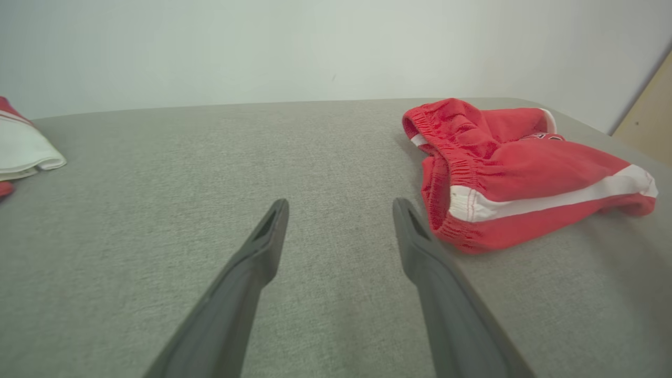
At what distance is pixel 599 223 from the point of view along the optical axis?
24.1 centimetres

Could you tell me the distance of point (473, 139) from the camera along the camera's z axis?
23.2cm

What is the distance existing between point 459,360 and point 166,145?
323 millimetres

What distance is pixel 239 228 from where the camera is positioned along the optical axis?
19.6 cm

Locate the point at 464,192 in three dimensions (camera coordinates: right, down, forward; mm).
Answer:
(93, -6, 183)

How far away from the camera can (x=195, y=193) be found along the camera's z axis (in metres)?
0.218

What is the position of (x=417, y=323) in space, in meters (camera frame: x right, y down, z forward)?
(0.052, 0.079, 0.161)

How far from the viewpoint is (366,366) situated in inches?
5.57

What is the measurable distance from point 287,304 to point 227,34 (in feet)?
1.805

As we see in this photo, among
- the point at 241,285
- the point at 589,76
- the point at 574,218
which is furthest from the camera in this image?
the point at 589,76

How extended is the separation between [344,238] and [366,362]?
3.36 inches

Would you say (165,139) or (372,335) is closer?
(372,335)

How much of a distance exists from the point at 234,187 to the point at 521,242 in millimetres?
247

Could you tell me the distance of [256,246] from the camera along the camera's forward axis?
0.083 meters

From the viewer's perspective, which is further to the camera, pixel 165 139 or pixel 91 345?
pixel 165 139

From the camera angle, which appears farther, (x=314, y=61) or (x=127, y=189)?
(x=314, y=61)

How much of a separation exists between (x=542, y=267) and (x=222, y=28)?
0.622 meters

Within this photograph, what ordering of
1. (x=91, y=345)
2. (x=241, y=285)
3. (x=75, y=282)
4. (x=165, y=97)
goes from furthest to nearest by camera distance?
(x=165, y=97)
(x=75, y=282)
(x=91, y=345)
(x=241, y=285)

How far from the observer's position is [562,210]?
203 millimetres

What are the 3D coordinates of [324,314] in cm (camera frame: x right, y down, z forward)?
(-0.7, 7.2, 15.8)

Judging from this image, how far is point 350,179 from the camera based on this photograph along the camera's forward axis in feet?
0.828

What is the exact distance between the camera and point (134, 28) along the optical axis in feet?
1.449

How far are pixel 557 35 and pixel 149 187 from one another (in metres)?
1.046
